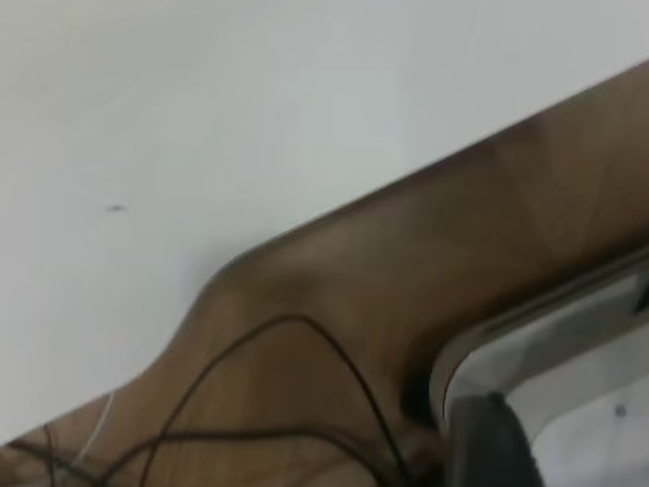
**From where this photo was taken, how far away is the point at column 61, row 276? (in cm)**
32.3 cm.

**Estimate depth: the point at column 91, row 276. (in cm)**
32.4 cm.

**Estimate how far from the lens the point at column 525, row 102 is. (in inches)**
13.3 in.

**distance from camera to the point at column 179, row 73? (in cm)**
32.9 cm.

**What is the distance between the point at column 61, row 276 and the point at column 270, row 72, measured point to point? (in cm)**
10.3 cm.

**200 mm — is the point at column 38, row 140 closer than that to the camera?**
No.

